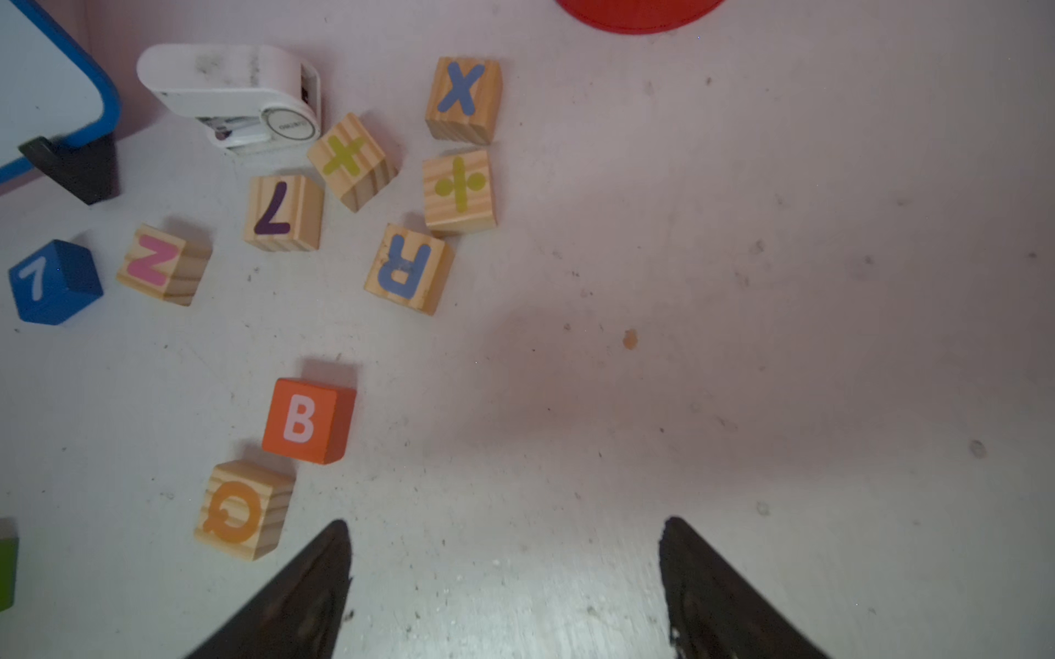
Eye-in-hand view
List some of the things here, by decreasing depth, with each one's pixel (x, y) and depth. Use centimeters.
wooden letter block: [159, 264], 18.0 cm
wooden letter block: [284, 212], 17.4 cm
wooden letter block: [351, 164], 17.3 cm
wooden letter block: [464, 105], 16.9 cm
white stapler: [248, 99], 16.8 cm
wooden letter block: [458, 189], 16.5 cm
wooden letter block: [410, 269], 16.3 cm
wooden letter block: [307, 421], 15.9 cm
wooden letter block: [243, 512], 15.7 cm

